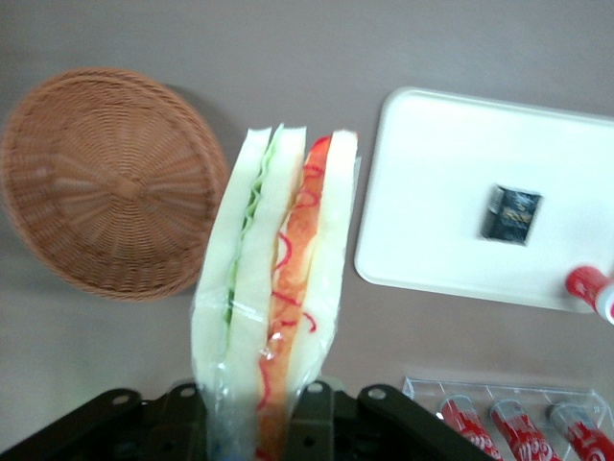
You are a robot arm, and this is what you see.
The camera's distance to the surface at x=91, y=243 comes out to 0.519 metres.
Seen from the camera, the surface at x=123, y=290 lies at a depth of 0.502 metres.
Of the sandwich at x=278, y=288 and the surface at x=549, y=236, the camera is farther from the surface at x=549, y=236.
From the viewpoint of this photo, the surface at x=428, y=70 is 0.459 metres away.
Out of the surface at x=63, y=161 and the surface at x=349, y=427, the one further from the camera is the surface at x=63, y=161.
